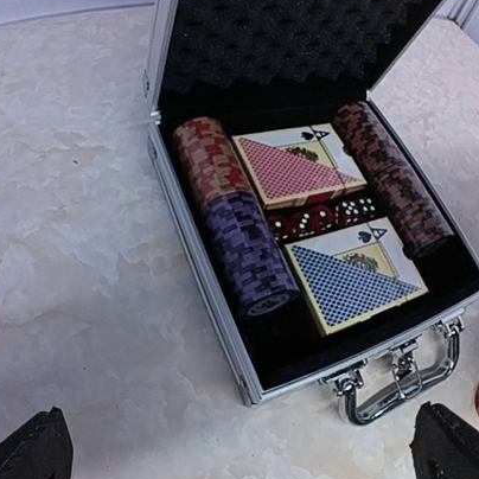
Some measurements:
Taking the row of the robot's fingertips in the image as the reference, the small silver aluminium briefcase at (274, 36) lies above it.
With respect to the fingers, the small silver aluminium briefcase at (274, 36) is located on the right.
